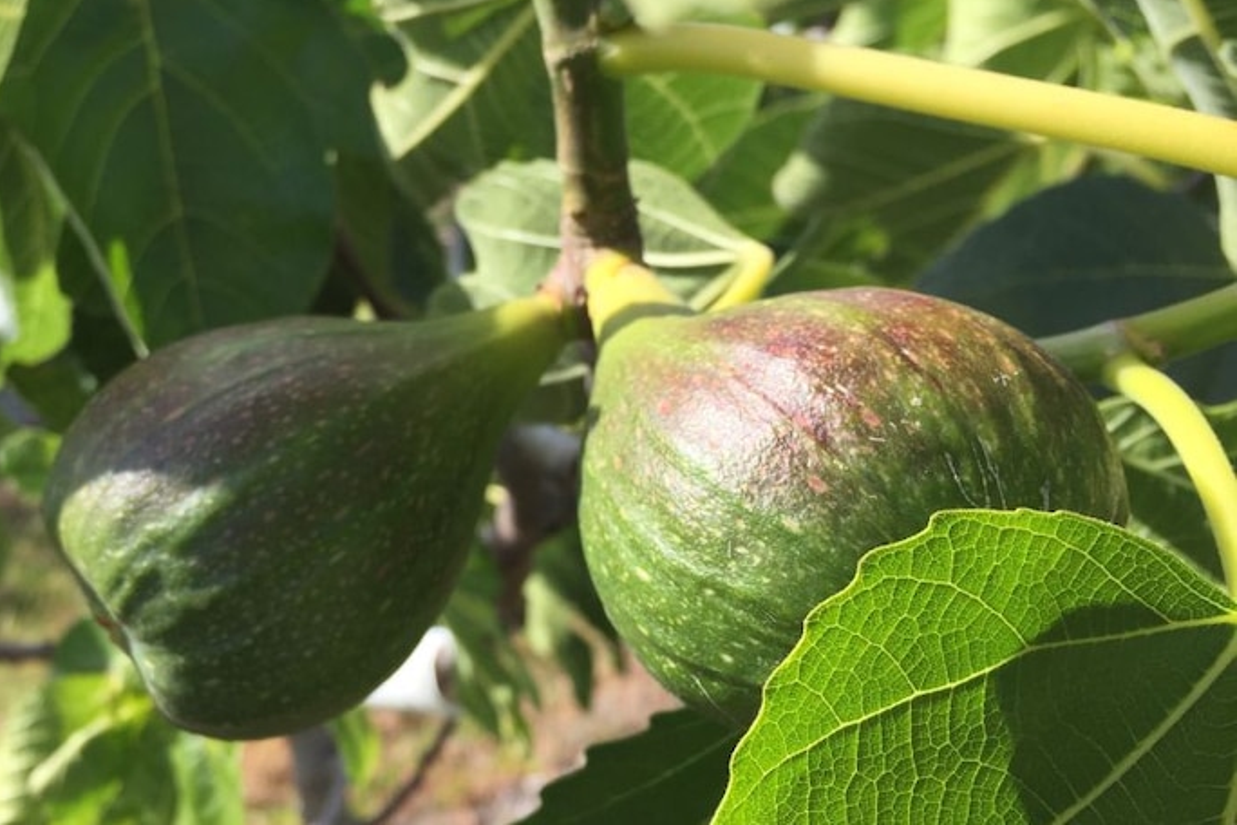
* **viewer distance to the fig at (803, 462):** 20.5 centimetres
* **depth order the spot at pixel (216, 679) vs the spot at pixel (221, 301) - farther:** the spot at pixel (221, 301)
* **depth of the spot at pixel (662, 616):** 21.4 centimetres
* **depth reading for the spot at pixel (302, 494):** 23.1 centimetres
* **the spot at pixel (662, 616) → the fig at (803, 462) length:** 2.1 centimetres
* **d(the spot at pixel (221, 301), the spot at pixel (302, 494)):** 6.5 centimetres
